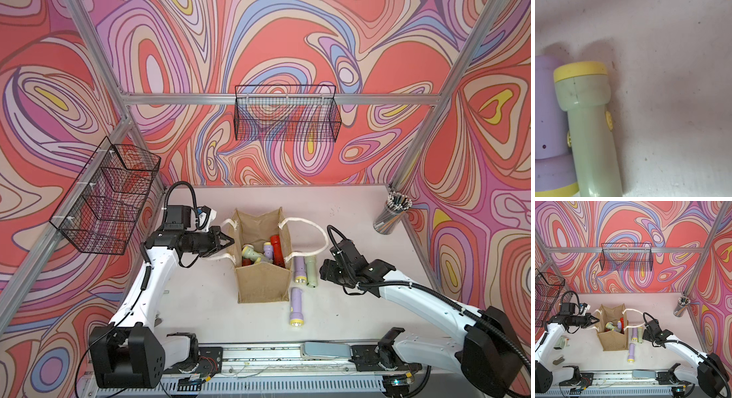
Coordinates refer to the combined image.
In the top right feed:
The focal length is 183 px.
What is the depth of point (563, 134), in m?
0.164
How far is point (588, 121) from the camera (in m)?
0.149
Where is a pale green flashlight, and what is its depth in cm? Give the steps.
Position in the image: (590, 144)
Opposite edges: (569, 144), (613, 136)
Span in the image = sqrt((613 - 569)^2 + (144 - 136)^2) = 45 px
Actual span ≈ 3.7 cm
Distance = focal length * actual span / span in the image = 183 * 3.7 / 45 = 15.0 cm
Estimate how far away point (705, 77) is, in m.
0.154
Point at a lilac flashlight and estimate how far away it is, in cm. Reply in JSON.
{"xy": [546, 121], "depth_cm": 15.9}
